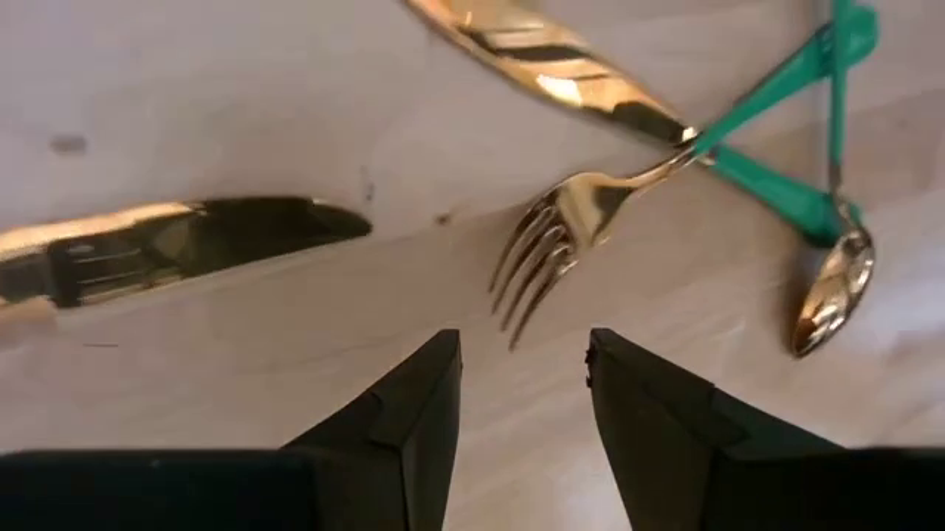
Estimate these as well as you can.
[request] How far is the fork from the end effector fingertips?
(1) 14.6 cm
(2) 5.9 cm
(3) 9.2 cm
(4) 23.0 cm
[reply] 2
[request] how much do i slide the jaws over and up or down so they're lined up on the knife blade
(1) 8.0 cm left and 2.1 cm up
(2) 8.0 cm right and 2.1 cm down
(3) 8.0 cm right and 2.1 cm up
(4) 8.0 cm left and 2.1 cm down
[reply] 1
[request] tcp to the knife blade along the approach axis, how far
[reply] 0.9 cm
